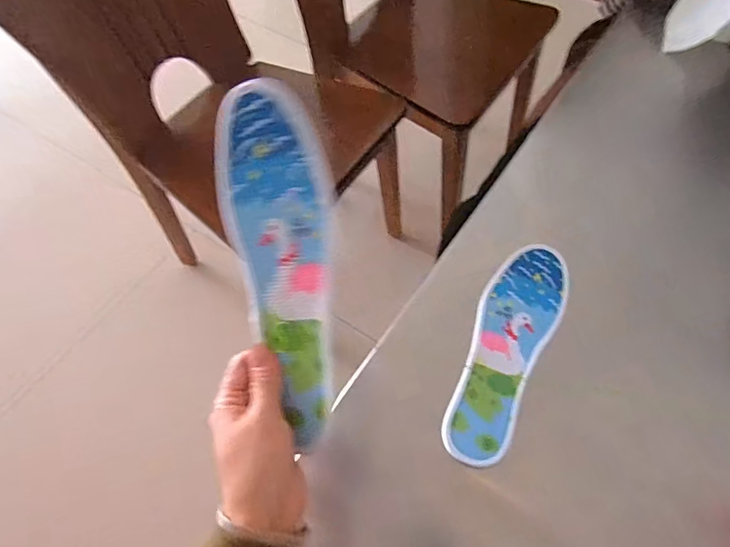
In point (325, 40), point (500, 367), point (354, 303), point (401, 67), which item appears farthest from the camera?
point (401, 67)

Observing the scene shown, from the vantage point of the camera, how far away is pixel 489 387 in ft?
1.479

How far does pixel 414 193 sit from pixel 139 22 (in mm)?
621

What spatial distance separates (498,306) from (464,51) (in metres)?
0.963

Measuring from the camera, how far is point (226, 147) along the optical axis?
331 millimetres

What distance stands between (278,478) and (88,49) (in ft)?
2.746

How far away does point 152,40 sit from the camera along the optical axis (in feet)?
3.032

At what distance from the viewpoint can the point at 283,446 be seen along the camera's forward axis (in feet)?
1.008

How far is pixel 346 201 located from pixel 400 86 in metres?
0.344

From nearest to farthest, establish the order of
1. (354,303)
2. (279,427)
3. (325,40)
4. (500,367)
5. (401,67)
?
(279,427), (500,367), (354,303), (325,40), (401,67)

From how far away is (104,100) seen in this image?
0.884 m

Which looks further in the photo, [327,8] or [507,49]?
[507,49]

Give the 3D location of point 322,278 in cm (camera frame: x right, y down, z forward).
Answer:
(-2.8, 0.3, 32.3)

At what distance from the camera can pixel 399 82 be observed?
126.9cm

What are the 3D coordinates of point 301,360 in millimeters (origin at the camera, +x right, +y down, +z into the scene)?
(-43, 59, 333)

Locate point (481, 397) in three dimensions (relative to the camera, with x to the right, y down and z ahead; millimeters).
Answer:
(110, 117, 447)

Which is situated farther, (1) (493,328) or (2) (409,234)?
(2) (409,234)

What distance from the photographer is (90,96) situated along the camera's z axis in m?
0.865

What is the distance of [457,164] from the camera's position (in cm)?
104.6

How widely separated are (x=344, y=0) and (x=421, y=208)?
49.1 centimetres

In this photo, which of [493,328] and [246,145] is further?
[493,328]

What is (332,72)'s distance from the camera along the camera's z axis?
1098mm

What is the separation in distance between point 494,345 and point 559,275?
0.355ft
